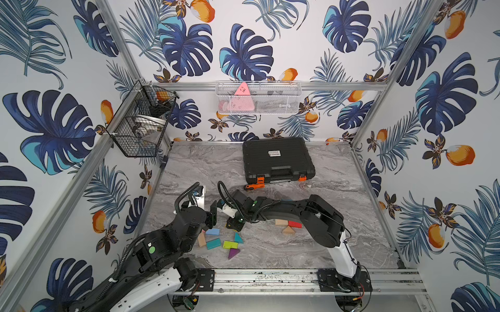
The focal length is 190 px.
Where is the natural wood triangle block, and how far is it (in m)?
(287, 231), 0.881 m
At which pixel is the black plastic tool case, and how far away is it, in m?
(267, 159), 1.085 m
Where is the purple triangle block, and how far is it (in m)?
(233, 252), 0.816 m
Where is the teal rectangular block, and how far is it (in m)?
(214, 243), 0.847 m
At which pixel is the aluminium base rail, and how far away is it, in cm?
(227, 281), 77.1 cm
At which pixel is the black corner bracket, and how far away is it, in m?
(166, 157), 1.163 m
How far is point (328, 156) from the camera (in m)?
1.181
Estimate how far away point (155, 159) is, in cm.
113.1
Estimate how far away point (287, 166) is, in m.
1.031
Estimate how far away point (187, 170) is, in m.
1.117
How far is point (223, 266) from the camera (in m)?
0.798
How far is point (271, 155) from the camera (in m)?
1.077
